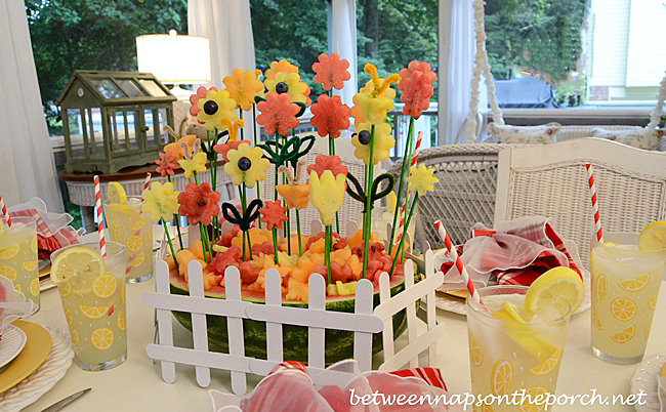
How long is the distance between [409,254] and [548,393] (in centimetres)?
31

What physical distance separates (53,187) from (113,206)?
1.83 meters

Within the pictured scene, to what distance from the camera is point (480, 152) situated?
6.80 ft

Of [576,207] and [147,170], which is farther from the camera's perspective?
[147,170]

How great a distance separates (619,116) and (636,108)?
0.64ft

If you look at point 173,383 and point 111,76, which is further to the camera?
point 111,76

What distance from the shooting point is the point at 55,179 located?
2.67m

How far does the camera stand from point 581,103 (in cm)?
512

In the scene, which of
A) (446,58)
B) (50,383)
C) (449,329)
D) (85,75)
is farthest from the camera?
(446,58)

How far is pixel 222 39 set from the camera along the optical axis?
12.4 feet

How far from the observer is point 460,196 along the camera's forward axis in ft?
7.22

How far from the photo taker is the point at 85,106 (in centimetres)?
239

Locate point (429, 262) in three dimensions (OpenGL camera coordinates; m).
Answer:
(0.13, -0.08, -0.74)

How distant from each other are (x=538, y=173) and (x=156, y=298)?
104 centimetres

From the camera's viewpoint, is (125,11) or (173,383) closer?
(173,383)

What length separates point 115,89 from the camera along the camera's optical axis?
8.01 feet

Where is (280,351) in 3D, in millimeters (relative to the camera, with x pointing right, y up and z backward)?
(-67, -185, -684)

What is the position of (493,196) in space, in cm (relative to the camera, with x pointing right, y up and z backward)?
(63, 4, -212)

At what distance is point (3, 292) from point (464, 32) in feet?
16.2

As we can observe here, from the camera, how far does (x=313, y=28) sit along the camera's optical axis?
18.7 ft

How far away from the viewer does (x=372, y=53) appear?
6031mm

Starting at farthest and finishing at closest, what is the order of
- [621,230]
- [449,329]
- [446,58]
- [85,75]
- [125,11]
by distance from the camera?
[446,58]
[125,11]
[85,75]
[621,230]
[449,329]

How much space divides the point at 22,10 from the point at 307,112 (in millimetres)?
3404
